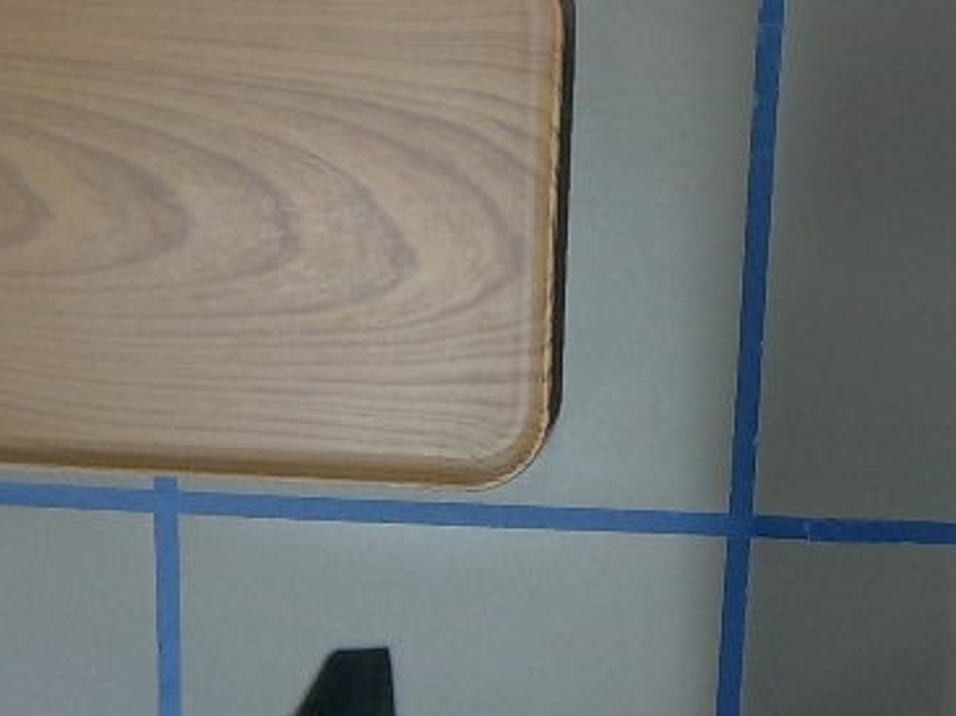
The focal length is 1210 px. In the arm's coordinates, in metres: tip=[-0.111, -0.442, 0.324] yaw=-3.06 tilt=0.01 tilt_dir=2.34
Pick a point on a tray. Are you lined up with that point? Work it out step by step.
Tray: pixel (188, 196)
Where the gripper would land: (692, 282)
Offset right in the image ≈ -0.203 m
Offset up in the image ≈ 0.041 m
Image right, in the arm's axes = (cos(yaw), sin(yaw)) = (cos(-3.06), sin(-3.06)) = (-0.997, -0.082)
Image up, in the arm's axes = (-sin(yaw), cos(yaw)) = (0.082, -0.997)
Move = offset right · image right + offset up · image up = -0.203 · (-0.997, -0.082) + 0.041 · (0.082, -0.997) = (0.206, -0.024) m
Target = tip + move = (-0.111, -0.442) + (0.206, -0.024) = (0.095, -0.466) m
Length of the move = √(0.206² + (-0.024)²) = 0.207 m
Lined up (within 0.02 m)? 0.207 ≥ 0.02, so no
